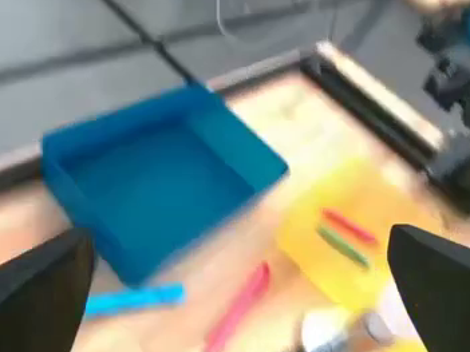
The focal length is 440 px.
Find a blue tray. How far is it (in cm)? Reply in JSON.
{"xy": [154, 169], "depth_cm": 56.7}
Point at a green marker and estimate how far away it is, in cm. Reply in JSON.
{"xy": [335, 241], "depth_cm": 59.1}
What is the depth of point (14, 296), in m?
0.070
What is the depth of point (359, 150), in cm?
75.8
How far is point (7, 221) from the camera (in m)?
0.452
